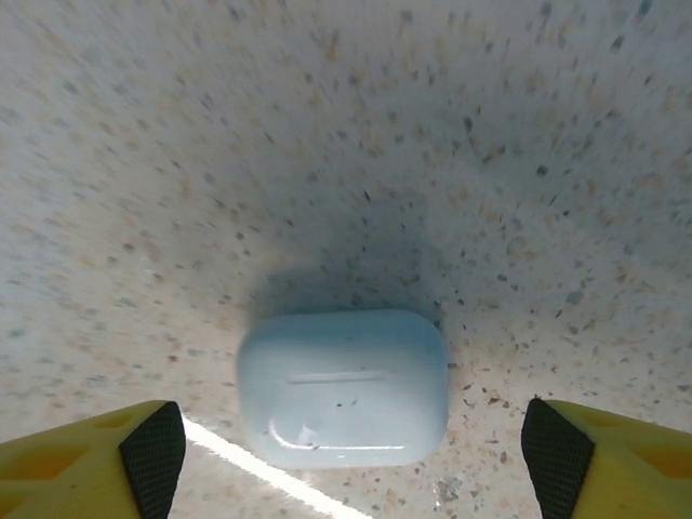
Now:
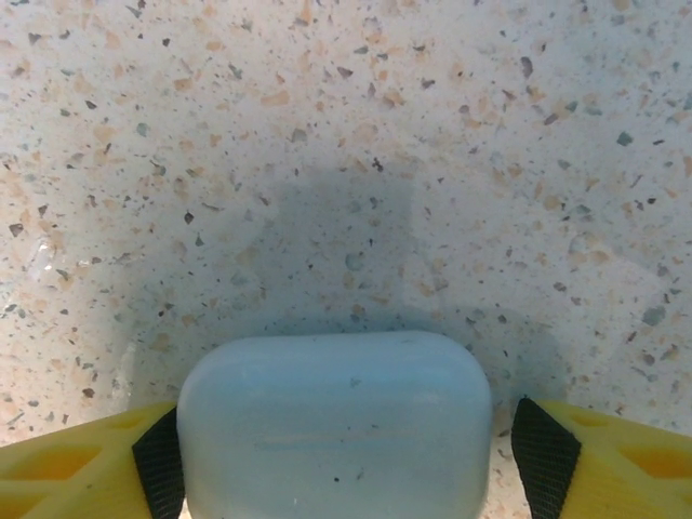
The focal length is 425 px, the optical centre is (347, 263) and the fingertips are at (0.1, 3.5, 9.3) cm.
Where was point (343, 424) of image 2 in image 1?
[342, 367]
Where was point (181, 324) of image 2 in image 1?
[234, 309]
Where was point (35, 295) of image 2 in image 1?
[139, 292]
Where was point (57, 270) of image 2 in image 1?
[153, 274]
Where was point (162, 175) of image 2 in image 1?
[221, 208]
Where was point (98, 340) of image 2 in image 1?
[180, 321]
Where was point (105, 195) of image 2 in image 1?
[184, 222]
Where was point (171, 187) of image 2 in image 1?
[227, 216]
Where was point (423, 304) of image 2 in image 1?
[402, 292]
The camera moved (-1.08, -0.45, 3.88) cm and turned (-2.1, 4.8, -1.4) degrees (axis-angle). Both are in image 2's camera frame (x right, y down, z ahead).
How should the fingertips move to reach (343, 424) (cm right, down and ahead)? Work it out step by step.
In image 1: (342, 367)
Lens distortion: small
Corrected for the turn = (342, 367) rotated by (2.1, -4.8, 1.4) degrees = (304, 350)
Disparity in y = 350 - 424 = -74 px
Pixels from centre = 350 - 263 = 87 px
Depth = (focal length * move down - pixels from centre * move ahead) / disparity = (425 * (-0.45) - 87 * 3.88) / (-74) = (-191.25 - 337.56) / (-74) = -528.81 / (-74) = 7.1 cm
Right of the camera = (x - centre x) * depth / focal length = (343 - 347) * 7.1 / 425 = -0.1 cm
Down from the camera = (y - centre y) * depth / focal length = (424 - 263) * 7.1 / 425 = 2.7 cm
Offset = (right, down, depth) - fingertips = (-0.1, 2.7, 7.1) - (0.1, 3.5, 9.3) = (-0.2, -0.8, -2.2) cm
Between the fingers? maybe
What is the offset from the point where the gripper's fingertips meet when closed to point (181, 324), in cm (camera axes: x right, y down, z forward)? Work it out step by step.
In image 1: (234, 309)
Lens distortion: small
Corrected for the turn = (234, 309) rotated by (2.1, -4.8, 1.4) degrees = (194, 291)
Disparity in y = 291 - 324 = -33 px
Pixels from centre = 291 - 263 = 28 px
Depth = (focal length * move down - pixels from centre * move ahead) / disparity = (425 * (-0.45) - 28 * 3.88) / (-33) = (-191.25 - 108.64) / (-33) = -299.89 / (-33) = 9.1 cm
Right of the camera = (x - centre x) * depth / focal length = (181 - 347) * 9.1 / 425 = -3.6 cm
Down from the camera = (y - centre y) * depth / focal length = (324 - 263) * 9.1 / 425 = 1.3 cm
Offset = (right, down, depth) - fingertips = (-3.6, 1.3, 9.1) - (0.1, 3.5, 9.3) = (-3.7, -2.2, -0.2) cm
Between the fingers? no
